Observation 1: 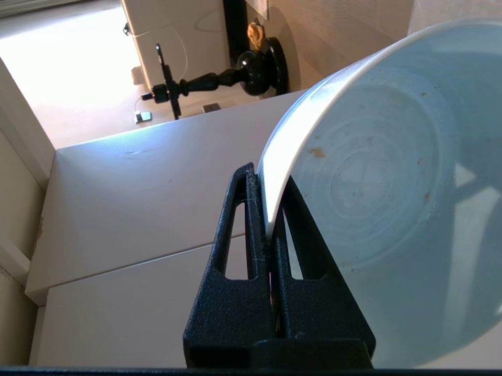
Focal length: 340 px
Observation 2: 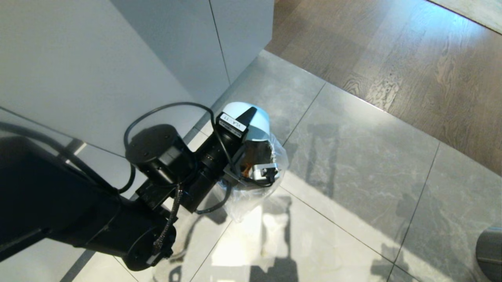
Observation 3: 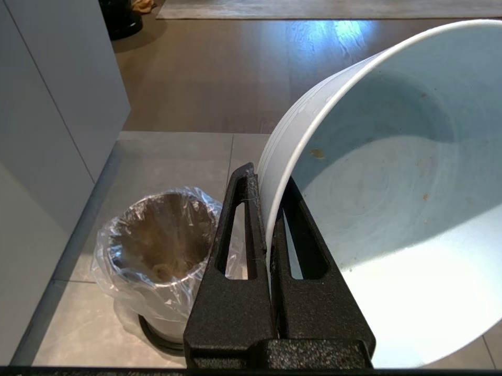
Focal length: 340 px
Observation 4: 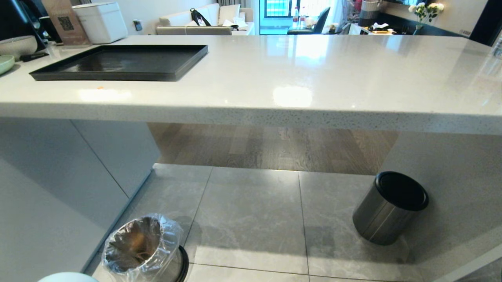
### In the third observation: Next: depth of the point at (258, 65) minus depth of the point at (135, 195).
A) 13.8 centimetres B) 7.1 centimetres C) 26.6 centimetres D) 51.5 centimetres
D

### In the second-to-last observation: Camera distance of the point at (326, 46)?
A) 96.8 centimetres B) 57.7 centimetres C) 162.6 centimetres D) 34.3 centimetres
C

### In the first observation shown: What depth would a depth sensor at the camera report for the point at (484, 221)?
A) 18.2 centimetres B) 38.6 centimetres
A

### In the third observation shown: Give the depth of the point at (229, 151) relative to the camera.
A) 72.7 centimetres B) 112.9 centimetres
B

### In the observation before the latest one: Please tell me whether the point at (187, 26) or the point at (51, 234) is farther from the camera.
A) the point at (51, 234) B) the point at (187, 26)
B

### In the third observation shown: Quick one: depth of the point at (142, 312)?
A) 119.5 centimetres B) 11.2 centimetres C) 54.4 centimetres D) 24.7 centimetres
C

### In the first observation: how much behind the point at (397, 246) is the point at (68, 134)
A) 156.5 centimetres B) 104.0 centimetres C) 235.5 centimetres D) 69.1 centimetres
A

